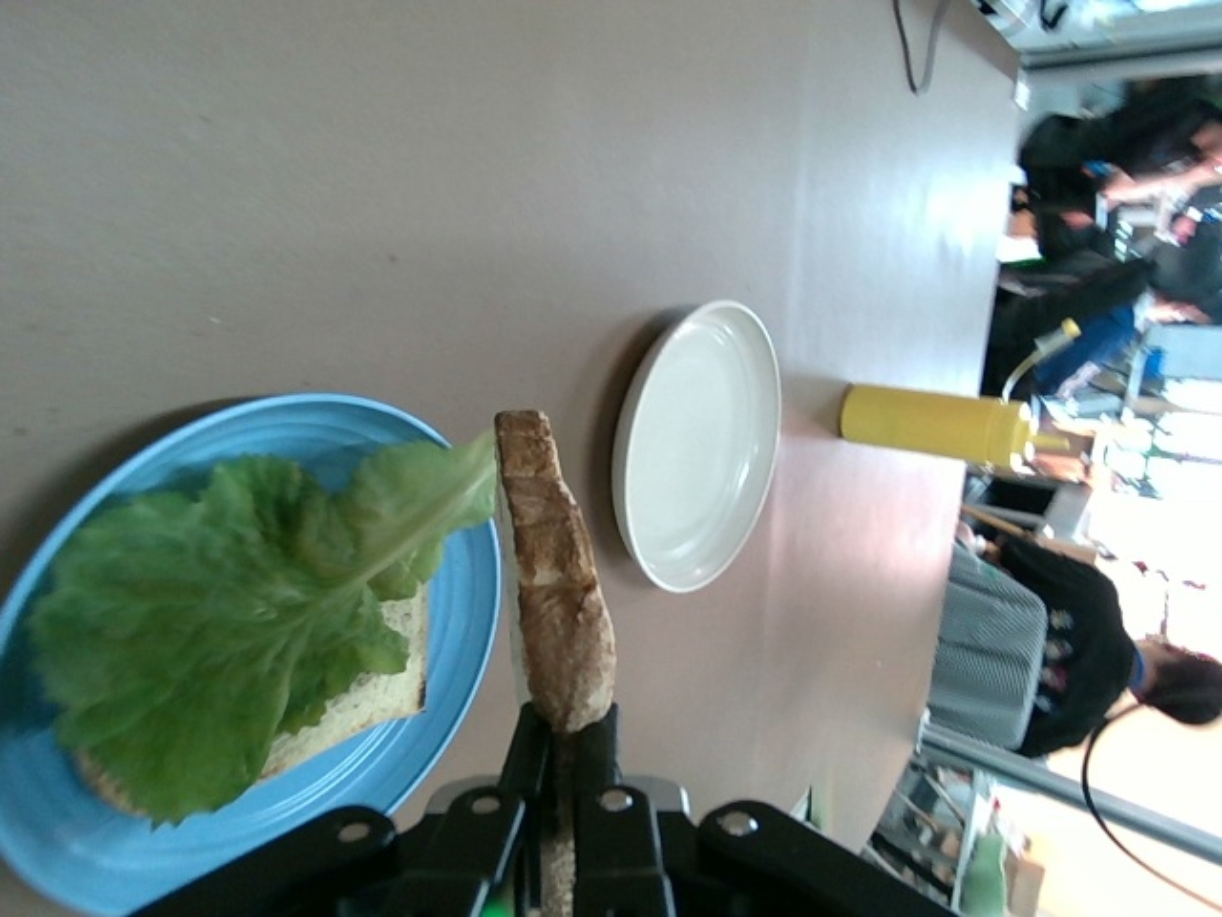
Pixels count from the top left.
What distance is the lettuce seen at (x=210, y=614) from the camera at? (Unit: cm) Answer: Depth: 25.1 centimeters.
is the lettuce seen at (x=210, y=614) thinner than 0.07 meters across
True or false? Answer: False.
